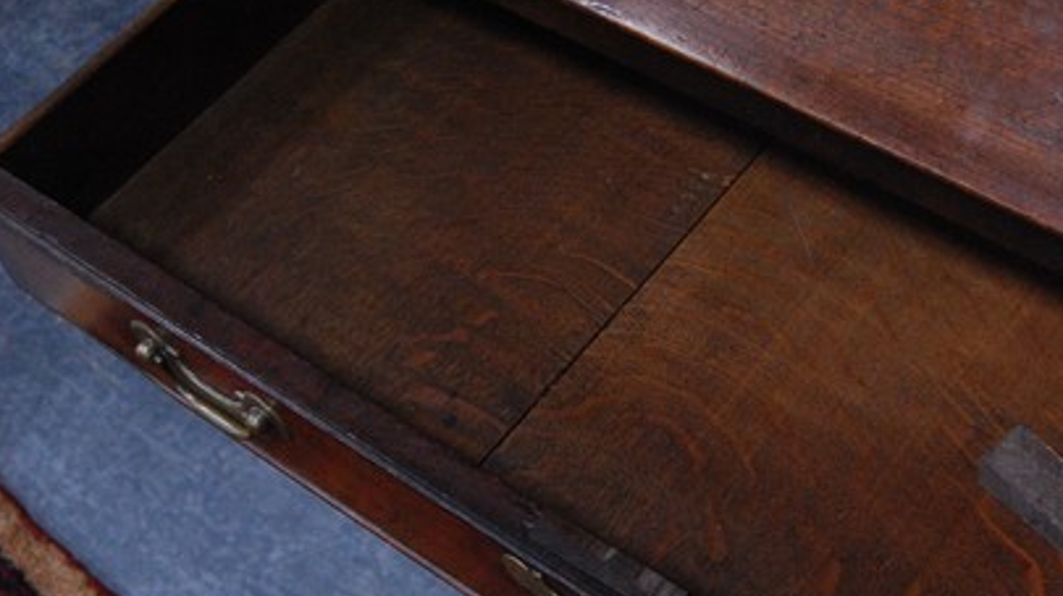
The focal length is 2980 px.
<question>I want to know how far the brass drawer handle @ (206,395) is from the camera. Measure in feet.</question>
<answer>It's 4.5 ft away.</answer>
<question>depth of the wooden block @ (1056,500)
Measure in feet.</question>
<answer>It's roughly 4.2 ft from the lens.</answer>
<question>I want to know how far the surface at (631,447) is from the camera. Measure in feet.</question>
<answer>Approximately 4.4 ft.</answer>
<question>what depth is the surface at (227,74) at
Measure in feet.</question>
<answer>Estimated at 4.8 ft.</answer>
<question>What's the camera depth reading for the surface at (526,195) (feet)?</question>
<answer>The depth is 4.7 ft.</answer>
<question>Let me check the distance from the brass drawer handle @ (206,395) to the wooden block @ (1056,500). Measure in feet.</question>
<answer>Around 1.3 ft.</answer>
